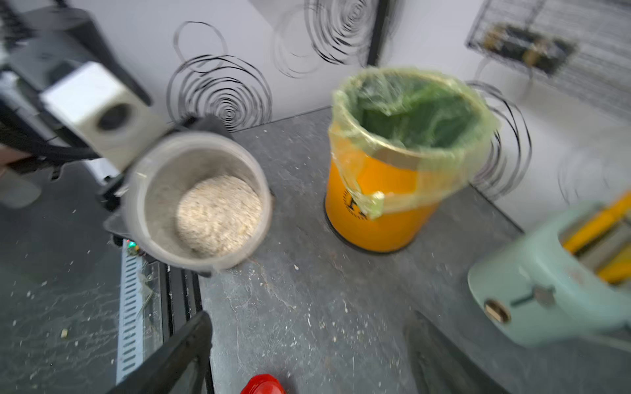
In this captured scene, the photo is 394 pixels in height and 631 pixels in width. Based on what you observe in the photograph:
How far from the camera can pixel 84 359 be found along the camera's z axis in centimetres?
36.1

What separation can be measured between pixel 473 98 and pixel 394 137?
0.159 m

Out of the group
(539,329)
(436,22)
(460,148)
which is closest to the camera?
(460,148)

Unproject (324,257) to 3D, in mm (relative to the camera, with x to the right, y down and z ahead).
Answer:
(33, 124, 473)

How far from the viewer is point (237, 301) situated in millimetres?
420

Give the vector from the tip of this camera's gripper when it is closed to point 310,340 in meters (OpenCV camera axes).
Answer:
(0.001, 0.185, 0.289)

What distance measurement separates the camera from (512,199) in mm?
555

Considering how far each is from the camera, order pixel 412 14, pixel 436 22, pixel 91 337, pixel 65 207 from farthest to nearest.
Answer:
pixel 412 14
pixel 436 22
pixel 65 207
pixel 91 337

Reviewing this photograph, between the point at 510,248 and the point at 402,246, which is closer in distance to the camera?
the point at 510,248

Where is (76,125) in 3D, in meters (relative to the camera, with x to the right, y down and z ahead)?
(-0.117, -0.033, 0.110)

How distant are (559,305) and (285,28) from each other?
0.796m

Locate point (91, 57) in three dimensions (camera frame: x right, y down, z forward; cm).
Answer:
(-11.2, -6.7, 11.4)

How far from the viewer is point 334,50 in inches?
29.32

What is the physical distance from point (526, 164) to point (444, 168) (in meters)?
0.411

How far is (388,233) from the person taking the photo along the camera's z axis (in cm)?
41.5

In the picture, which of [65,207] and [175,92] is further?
[175,92]

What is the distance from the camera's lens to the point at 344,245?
1.607 ft

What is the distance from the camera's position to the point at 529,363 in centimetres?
37.1

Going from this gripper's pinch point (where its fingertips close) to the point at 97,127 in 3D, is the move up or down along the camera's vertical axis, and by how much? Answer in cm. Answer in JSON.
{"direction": "up", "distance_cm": 8.6}

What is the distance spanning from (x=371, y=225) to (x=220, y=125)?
308 mm

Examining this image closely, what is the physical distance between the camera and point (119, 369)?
35.5cm

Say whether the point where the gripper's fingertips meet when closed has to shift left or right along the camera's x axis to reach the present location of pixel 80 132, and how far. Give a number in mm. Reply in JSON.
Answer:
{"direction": "left", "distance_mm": 121}

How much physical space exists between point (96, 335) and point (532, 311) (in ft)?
2.310

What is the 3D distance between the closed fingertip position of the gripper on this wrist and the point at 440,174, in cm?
26.5

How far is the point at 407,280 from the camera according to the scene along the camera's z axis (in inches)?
17.64

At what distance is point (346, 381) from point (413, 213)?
0.903 ft
